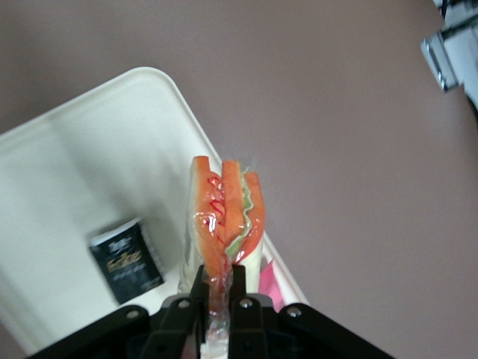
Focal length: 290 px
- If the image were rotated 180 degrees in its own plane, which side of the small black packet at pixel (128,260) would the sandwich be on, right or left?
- Left.
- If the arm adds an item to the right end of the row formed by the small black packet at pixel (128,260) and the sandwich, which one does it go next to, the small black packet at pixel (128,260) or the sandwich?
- The sandwich.
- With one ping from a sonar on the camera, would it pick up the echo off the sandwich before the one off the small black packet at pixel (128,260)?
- Yes.
